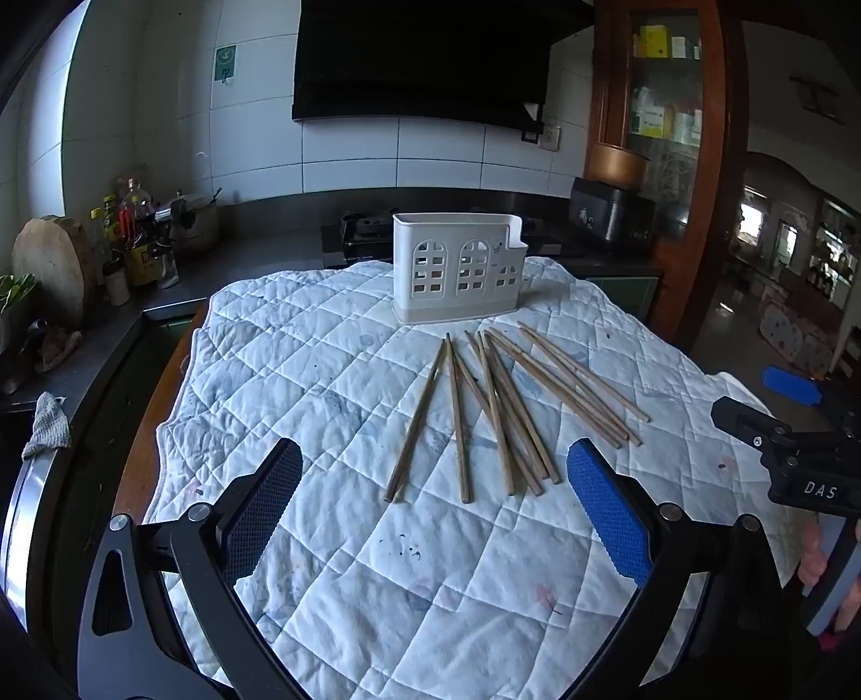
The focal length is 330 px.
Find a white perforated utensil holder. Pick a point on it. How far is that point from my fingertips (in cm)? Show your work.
Where the fingertips would meet: at (433, 434), depth ≈ 13.1 cm
White perforated utensil holder: at (458, 266), depth ≈ 43.1 cm
Ahead = object depth - fingertip depth = 43.1 - 13.1 = 30.0 cm
Right of the fingertips ≈ 3.3 cm
Down from the fingertips ≈ -14.3 cm
Total distance = √(ahead² + right² + down²) = √(30.0² + 3.3² + (-14.3)²) = 33.4 cm
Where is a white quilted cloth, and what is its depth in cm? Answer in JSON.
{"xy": [425, 596], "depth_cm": 17.3}
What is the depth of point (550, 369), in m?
0.392
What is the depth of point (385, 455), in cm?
27.2
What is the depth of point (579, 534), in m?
0.210
